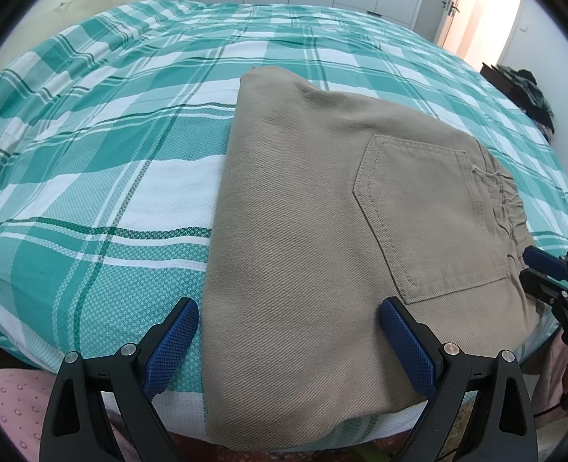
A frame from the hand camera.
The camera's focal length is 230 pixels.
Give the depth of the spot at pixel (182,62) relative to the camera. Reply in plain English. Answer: Approximately 309 mm.
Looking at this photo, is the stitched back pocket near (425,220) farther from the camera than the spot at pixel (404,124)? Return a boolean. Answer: False
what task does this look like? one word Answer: Folding
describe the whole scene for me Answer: A wrist or gripper camera looks across a bed with a checked cover, where a piece of clothing lies folded up near the close edge. Gripper fingers reach in from the bottom and right side of the frame. The far end of the room shows pale surfaces and a bright opening at the top right.
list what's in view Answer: Folded tan cloth garment, teal and white plaid bedspread, black gripper fingers with blue pads, and a dark item in the far right corner.
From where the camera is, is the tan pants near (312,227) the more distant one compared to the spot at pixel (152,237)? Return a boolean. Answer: False
